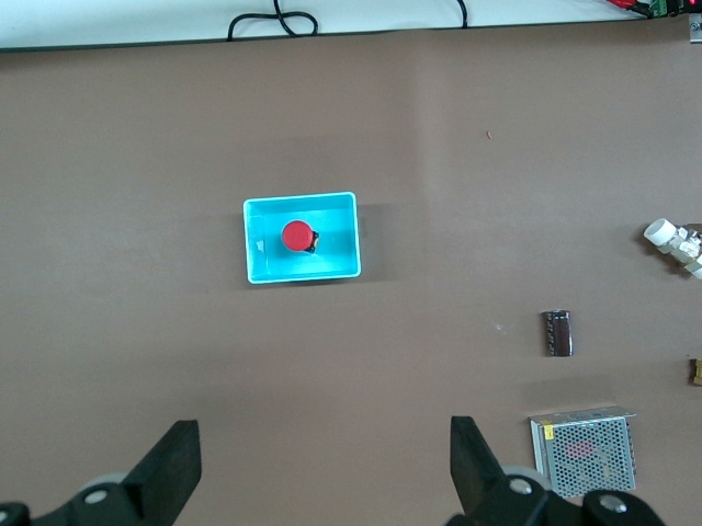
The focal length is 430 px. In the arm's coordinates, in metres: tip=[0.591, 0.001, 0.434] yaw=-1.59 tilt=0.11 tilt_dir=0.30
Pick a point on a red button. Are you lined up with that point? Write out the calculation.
Red button: at (298, 236)
Spot straight below the gripper: (359, 315)
Error right in the picture ≈ -0.073 m
Error up in the picture ≈ 0.110 m
Picture right, in the arm's axes = (cos(yaw), sin(yaw)) = (cos(-1.59), sin(-1.59)) = (-0.019, -1.000)
Picture up, in the arm's axes = (-sin(yaw), cos(yaw)) = (1.000, -0.019)
Move = error right * picture right + error up * picture up = -0.073 * (-0.019, -1.000) + 0.110 * (1.000, -0.019) = (0.111, 0.071) m
Goal = tip + move = (0.591, 0.001) + (0.111, 0.071) = (0.702, 0.072) m
Distance to move = sqrt(0.111^2 + 0.071^2) = 0.132 m
Lined up (within 0.02 m)? 0.132 >= 0.02, so no
